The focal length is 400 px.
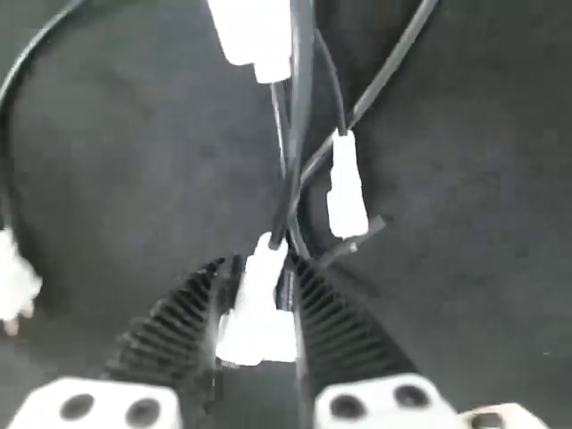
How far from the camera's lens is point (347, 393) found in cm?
7.6

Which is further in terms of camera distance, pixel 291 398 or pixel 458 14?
pixel 291 398

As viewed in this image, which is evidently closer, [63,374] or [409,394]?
[409,394]

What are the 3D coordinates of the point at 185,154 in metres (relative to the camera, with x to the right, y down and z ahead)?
(-0.040, -0.022, 0.168)

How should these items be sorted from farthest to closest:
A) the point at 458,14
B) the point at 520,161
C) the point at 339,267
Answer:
the point at 339,267, the point at 520,161, the point at 458,14

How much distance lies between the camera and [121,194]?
0.585 feet

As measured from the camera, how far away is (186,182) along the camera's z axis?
176mm

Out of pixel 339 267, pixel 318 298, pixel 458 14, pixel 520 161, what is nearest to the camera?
pixel 318 298

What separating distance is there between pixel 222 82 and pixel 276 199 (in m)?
0.055

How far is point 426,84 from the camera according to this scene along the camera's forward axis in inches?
6.05

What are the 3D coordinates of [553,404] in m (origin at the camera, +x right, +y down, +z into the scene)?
(0.173, 0.124, 0.255)

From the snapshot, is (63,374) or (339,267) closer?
(339,267)

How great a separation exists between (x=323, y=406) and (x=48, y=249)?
0.555 feet

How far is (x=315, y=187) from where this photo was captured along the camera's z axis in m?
0.177

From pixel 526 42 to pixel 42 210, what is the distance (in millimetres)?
208

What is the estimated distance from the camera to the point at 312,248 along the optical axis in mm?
194

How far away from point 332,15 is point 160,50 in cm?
6.2

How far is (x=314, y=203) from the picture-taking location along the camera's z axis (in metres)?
0.181

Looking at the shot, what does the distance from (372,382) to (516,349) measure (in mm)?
196

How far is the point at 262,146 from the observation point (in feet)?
0.547

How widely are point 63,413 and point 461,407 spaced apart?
25.5 centimetres

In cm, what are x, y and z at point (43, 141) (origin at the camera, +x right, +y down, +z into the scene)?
(-9.6, -2.7, 16.5)

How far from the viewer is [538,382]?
244mm
